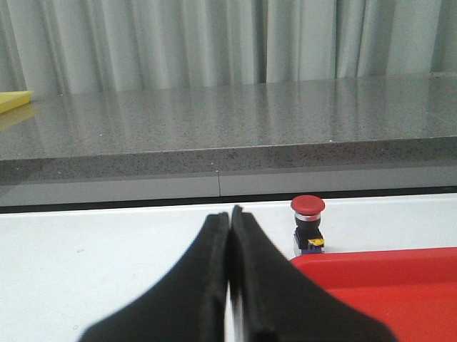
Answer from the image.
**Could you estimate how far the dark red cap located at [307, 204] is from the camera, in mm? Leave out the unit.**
400

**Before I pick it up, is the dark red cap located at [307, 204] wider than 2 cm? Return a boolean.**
true

